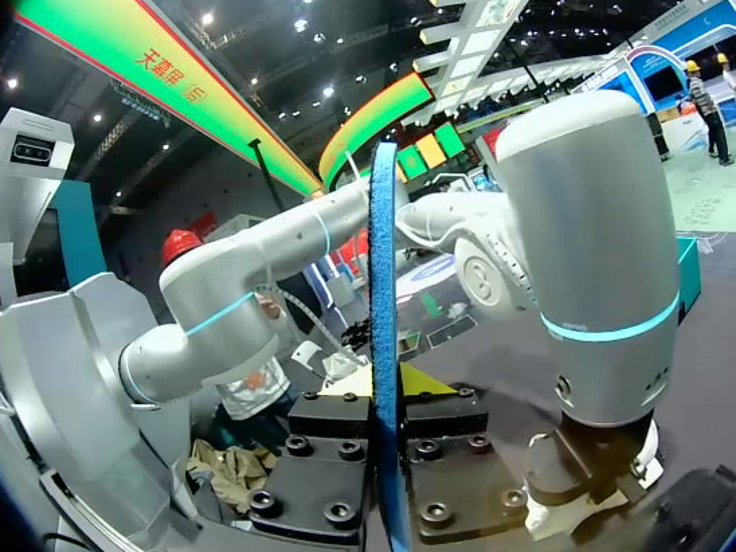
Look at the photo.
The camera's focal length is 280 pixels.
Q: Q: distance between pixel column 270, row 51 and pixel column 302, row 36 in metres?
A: 0.7
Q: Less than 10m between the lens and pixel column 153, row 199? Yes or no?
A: Yes
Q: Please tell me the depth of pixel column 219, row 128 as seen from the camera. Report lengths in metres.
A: 5.3
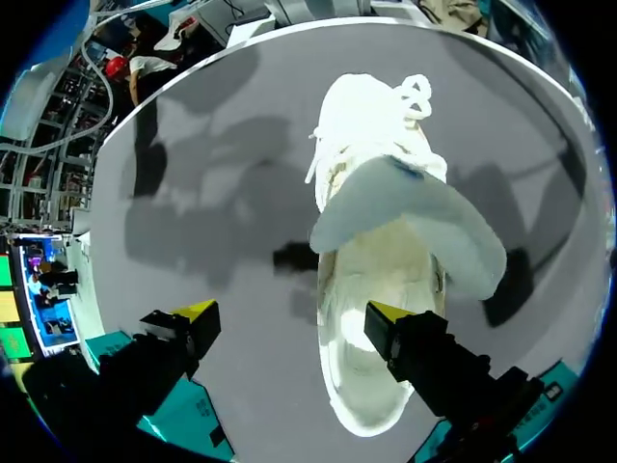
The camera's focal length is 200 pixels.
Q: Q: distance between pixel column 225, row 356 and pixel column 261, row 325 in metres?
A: 0.1
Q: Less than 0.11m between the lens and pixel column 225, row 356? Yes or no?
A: No
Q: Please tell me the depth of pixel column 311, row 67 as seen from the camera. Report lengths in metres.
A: 0.2
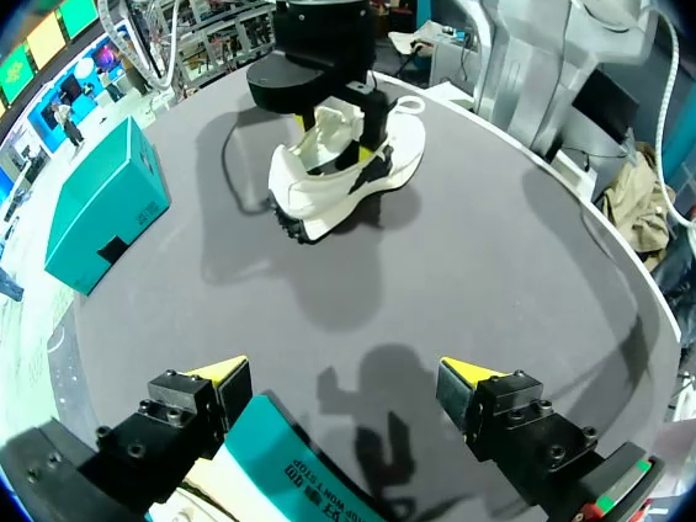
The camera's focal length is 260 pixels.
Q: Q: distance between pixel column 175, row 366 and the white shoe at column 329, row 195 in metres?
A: 0.3
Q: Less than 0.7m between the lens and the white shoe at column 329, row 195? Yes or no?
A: Yes
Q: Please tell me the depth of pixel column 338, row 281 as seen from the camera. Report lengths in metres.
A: 0.3
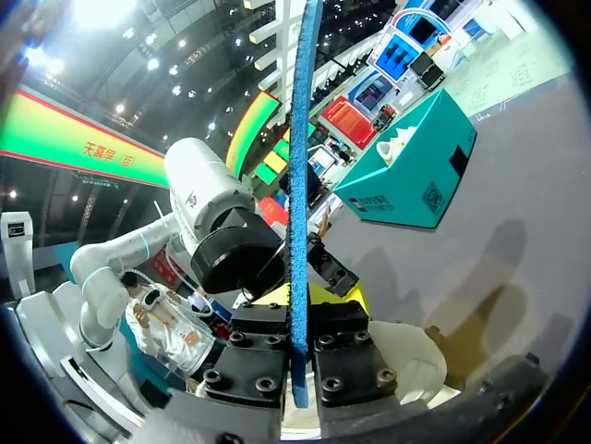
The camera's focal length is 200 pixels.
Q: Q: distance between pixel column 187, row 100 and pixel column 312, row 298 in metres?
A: 6.9
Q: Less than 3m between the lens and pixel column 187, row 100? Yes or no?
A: No
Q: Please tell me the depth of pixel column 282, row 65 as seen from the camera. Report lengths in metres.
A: 6.0
